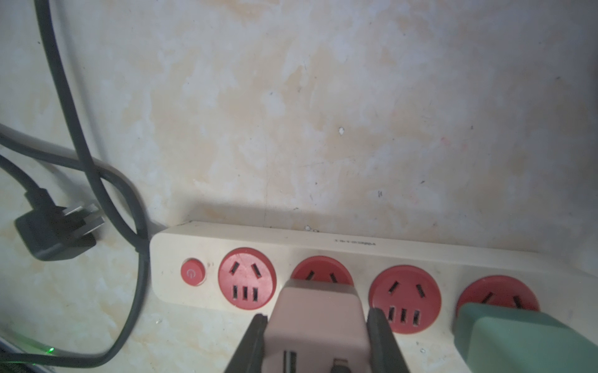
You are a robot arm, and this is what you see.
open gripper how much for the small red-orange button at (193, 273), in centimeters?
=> About 1.4 centimeters across.
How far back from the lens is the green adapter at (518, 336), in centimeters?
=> Its depth is about 7.8 centimeters.
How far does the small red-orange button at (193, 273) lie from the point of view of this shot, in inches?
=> It's 4.5 inches away.
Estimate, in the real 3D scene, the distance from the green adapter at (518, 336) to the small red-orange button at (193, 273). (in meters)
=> Looks like 0.145 meters.
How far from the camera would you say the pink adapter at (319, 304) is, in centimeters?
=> It's 8.6 centimeters away.
